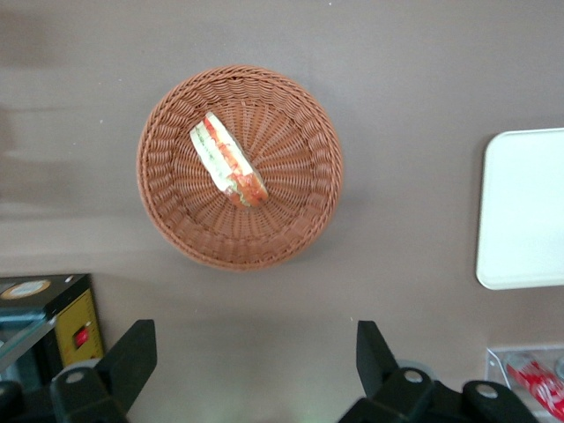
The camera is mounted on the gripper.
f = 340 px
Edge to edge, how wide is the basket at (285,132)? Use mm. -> That'd be about 291 millimetres.
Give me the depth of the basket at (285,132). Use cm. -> Roughly 51.9 centimetres from the viewpoint.
